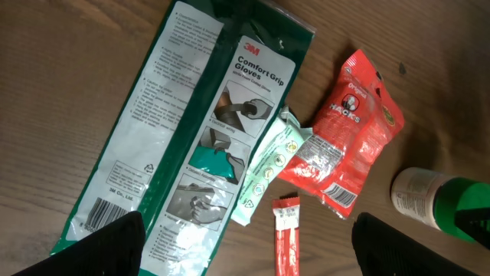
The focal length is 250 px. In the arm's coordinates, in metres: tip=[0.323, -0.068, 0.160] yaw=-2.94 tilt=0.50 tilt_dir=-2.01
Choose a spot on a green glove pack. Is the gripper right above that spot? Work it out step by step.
Green glove pack: pixel (230, 44)
Where the gripper would land: (198, 165)
Error right in the picture ≈ 0.031 m
Error up in the picture ≈ 0.112 m
Picture right, in the arm's axes = (cos(yaw), sin(yaw)) = (cos(-2.94), sin(-2.94)) = (-0.980, -0.200)
Picture up, in the arm's axes = (-sin(yaw), cos(yaw)) = (0.200, -0.980)
Move = error right * picture right + error up * picture up = 0.031 * (-0.980, -0.200) + 0.112 * (0.200, -0.980) = (-0.008, -0.116) m
Goal = tip + move = (0.323, -0.068) + (-0.008, -0.116) = (0.315, -0.184) m
Length of the move = sqrt((-0.008)^2 + (-0.116)^2) = 0.116 m
Lined up (within 0.02 m)? 0.116 >= 0.02, so no
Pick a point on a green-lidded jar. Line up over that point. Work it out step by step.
Green-lidded jar: pixel (439, 198)
Where the gripper would land: (198, 165)
Error right in the picture ≈ 0.257 m
Error up in the picture ≈ -0.041 m
Picture right, in the arm's axes = (cos(yaw), sin(yaw)) = (cos(-2.94), sin(-2.94)) = (-0.980, -0.200)
Picture up, in the arm's axes = (-sin(yaw), cos(yaw)) = (0.200, -0.980)
Move = error right * picture right + error up * picture up = 0.257 * (-0.980, -0.200) + (-0.041) * (0.200, -0.980) = (-0.260, -0.011) m
Goal = tip + move = (0.323, -0.068) + (-0.260, -0.011) = (0.063, -0.079) m
Length of the move = sqrt((-0.260)^2 + (-0.011)^2) = 0.260 m
Lined up to begin with (within 0.02 m)? 0.260 >= 0.02, so no
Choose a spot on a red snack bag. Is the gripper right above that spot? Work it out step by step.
Red snack bag: pixel (360, 121)
Where the gripper would land: (198, 165)
Error right in the picture ≈ 0.168 m
Error up in the picture ≈ 0.042 m
Picture right, in the arm's axes = (cos(yaw), sin(yaw)) = (cos(-2.94), sin(-2.94)) = (-0.980, -0.200)
Picture up, in the arm's axes = (-sin(yaw), cos(yaw)) = (0.200, -0.980)
Move = error right * picture right + error up * picture up = 0.168 * (-0.980, -0.200) + 0.042 * (0.200, -0.980) = (-0.156, -0.075) m
Goal = tip + move = (0.323, -0.068) + (-0.156, -0.075) = (0.167, -0.143) m
Length of the move = sqrt((-0.156)^2 + (-0.075)^2) = 0.173 m
Lined up (within 0.02 m)? 0.173 >= 0.02, so no
